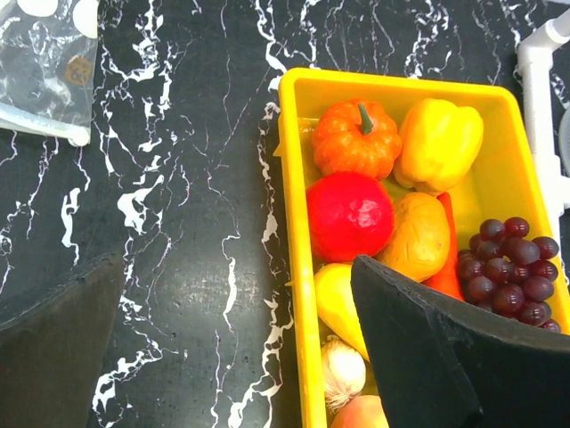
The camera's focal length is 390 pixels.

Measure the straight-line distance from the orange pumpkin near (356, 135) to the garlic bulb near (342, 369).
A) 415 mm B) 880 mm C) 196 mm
C
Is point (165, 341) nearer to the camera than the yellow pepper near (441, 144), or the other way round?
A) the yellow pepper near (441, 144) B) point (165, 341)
B
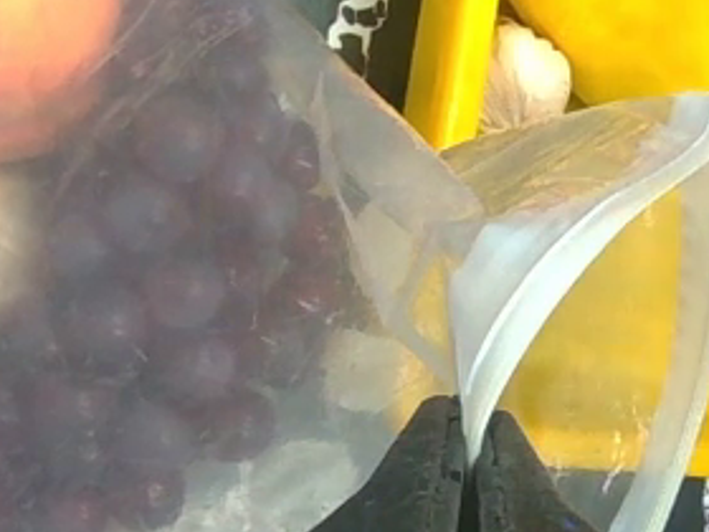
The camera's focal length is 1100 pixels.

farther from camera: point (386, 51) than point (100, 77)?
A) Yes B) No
A
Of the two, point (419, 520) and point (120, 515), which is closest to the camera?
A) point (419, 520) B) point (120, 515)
A
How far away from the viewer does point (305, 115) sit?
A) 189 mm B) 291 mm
B
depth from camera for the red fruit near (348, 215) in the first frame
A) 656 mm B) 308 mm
B
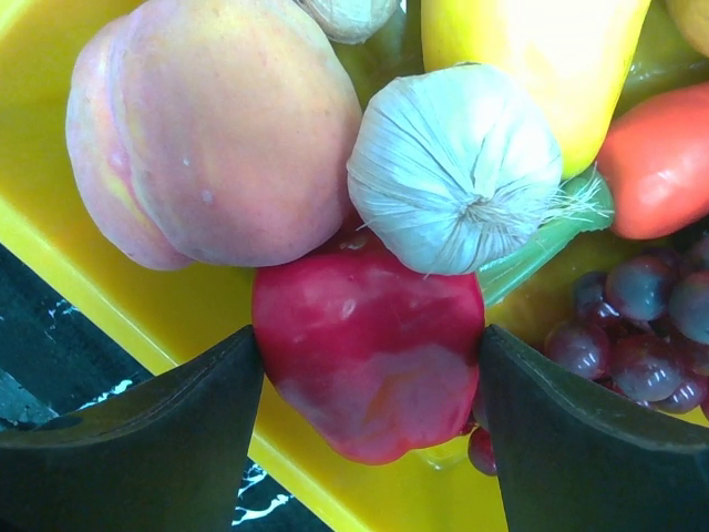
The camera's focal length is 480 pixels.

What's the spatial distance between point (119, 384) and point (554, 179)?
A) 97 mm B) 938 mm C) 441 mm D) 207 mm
D
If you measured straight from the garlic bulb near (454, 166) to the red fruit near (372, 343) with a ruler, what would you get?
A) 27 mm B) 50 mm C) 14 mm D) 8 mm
B
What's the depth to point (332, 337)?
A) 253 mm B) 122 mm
B
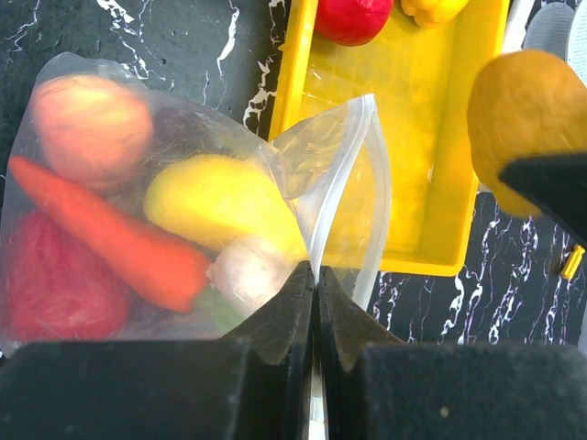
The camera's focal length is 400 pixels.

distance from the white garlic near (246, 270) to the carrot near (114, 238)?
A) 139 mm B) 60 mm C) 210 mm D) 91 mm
D
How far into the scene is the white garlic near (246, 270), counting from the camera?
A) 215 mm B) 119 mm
A
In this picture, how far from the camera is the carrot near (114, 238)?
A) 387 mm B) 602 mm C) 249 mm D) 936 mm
C
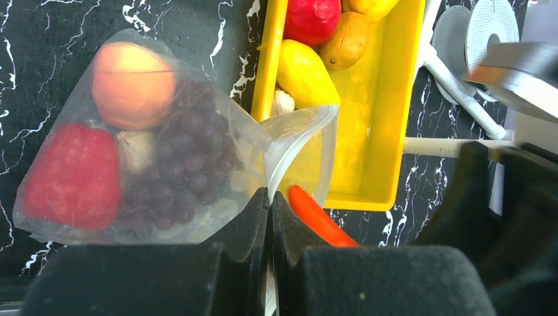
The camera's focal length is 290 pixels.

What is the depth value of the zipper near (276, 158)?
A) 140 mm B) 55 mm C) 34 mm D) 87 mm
A
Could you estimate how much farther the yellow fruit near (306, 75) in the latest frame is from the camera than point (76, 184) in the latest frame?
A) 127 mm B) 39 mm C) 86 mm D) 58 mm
C
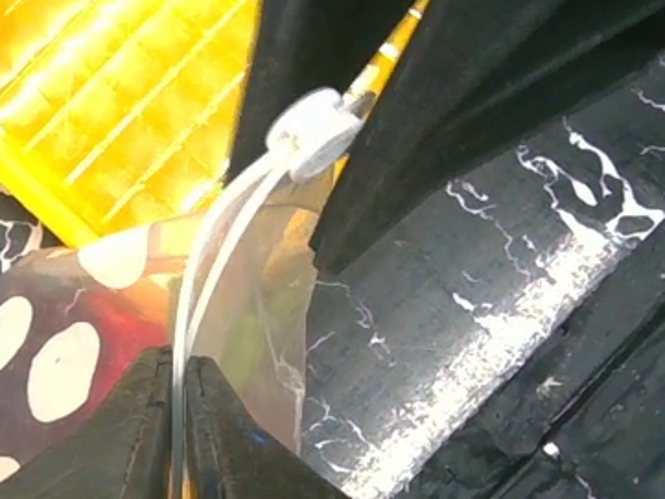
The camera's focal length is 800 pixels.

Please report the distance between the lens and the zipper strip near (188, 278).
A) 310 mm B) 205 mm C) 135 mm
C
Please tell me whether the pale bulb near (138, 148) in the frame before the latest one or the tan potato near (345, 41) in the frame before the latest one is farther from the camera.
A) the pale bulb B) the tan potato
B
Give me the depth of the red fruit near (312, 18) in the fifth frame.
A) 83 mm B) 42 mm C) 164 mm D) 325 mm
D
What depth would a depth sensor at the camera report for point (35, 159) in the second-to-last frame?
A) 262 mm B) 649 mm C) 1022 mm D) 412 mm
A
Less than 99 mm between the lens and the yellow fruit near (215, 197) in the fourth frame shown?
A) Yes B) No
B
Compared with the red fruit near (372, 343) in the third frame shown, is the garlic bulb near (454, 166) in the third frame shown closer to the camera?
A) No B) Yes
B
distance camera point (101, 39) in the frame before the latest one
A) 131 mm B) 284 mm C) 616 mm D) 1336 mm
B
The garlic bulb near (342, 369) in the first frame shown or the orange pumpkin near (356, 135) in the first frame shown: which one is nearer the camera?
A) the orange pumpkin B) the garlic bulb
B
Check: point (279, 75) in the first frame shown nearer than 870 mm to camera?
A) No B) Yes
B
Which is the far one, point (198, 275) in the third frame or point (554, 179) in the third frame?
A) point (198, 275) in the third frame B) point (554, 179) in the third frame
A
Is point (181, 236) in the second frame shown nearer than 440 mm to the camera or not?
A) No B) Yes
B
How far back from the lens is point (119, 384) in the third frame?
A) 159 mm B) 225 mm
B
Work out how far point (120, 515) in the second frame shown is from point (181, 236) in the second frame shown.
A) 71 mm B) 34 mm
A
